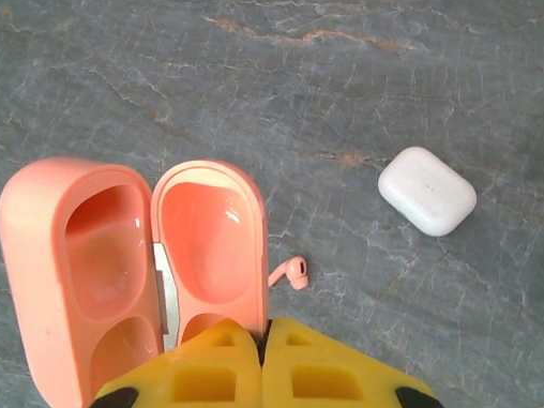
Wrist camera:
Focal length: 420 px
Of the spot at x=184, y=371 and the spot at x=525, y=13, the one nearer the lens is the spot at x=184, y=371.
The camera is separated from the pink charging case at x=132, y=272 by 8.4 cm.
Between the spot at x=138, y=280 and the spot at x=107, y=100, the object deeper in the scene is the spot at x=107, y=100.
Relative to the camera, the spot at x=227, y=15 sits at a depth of 36.2 cm.
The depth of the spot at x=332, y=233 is 29.9 cm.
